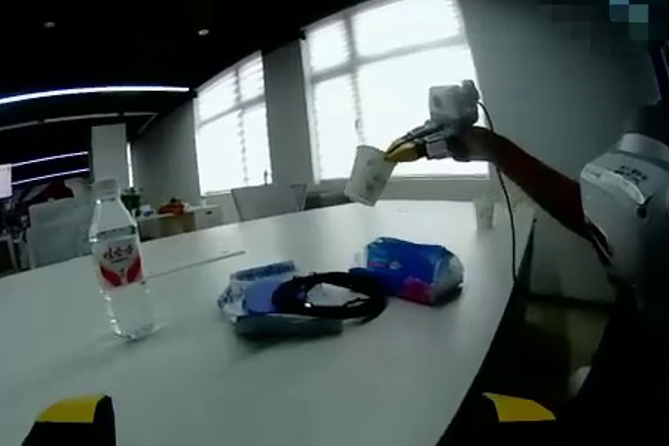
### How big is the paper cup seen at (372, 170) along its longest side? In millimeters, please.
roughly 91 millimeters

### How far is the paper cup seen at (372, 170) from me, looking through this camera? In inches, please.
roughly 18.8 inches

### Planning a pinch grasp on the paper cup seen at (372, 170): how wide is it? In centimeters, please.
roughly 5.7 centimeters

